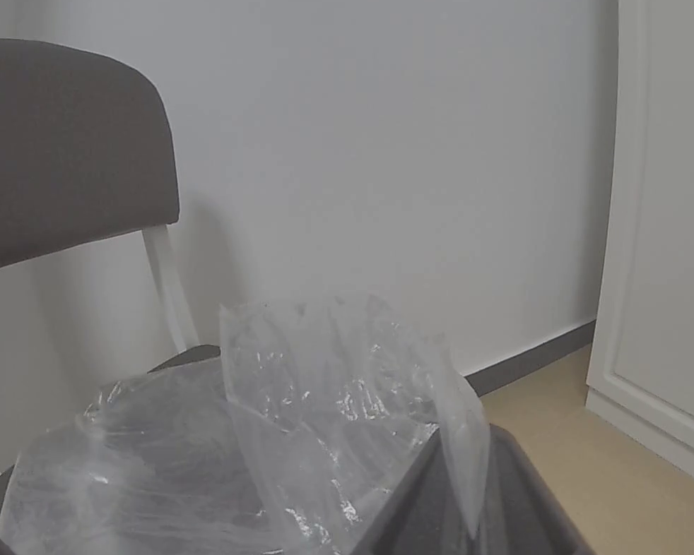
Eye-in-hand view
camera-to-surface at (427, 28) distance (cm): 59.1
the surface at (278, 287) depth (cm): 68.0
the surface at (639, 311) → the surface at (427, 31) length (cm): 71.2
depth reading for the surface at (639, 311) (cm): 58.0
